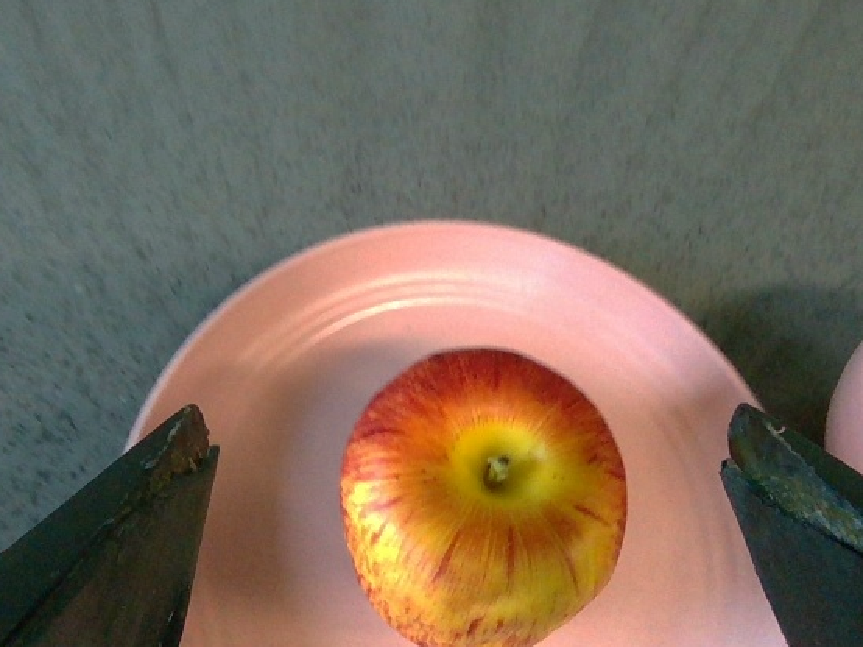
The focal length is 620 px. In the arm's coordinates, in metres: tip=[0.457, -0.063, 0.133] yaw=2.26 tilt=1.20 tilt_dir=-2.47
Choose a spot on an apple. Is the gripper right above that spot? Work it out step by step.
Apple: pixel (483, 496)
Where the gripper would land: (431, 496)
Gap right in the image ≈ 0.011 m
Gap up in the image ≈ 0.001 m
Image right, in the arm's axes = (cos(yaw), sin(yaw)) = (cos(2.26), sin(2.26)) = (-0.636, 0.772)
Image up, in the arm's axes = (-sin(yaw), cos(yaw)) = (-0.772, -0.636)
Move = gap right × image right + gap up × image up = 0.011 × (-0.636, 0.772) + 0.001 × (-0.772, -0.636) = (-0.008, 0.008) m
Goal = tip + move = (0.457, -0.063) + (-0.008, 0.008) = (0.449, -0.055) m
Length of the move = √((-0.008)² + 0.008²) = 0.011 m
Lined up (within 0.02 m)? 0.011 < 0.02, so yes
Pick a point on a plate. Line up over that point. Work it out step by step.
Plate: pixel (373, 306)
Where the gripper would land: (431, 496)
Gap right in the image ≈ -0.014 m
Gap up in the image ≈ 0.087 m
Image right, in the arm's axes = (cos(yaw), sin(yaw)) = (cos(2.26), sin(2.26)) = (-0.636, 0.772)
Image up, in the arm's axes = (-sin(yaw), cos(yaw)) = (-0.772, -0.636)
Move = gap right × image right + gap up × image up = -0.014 × (-0.636, 0.772) + 0.087 × (-0.772, -0.636) = (-0.058, -0.066) m
Goal = tip + move = (0.457, -0.063) + (-0.058, -0.066) = (0.399, -0.129) m
Length of the move = √((-0.058)² + (-0.066)²) = 0.088 m
Lined up before the move (within 0.02 m)? 0.088 ≥ 0.02, so no
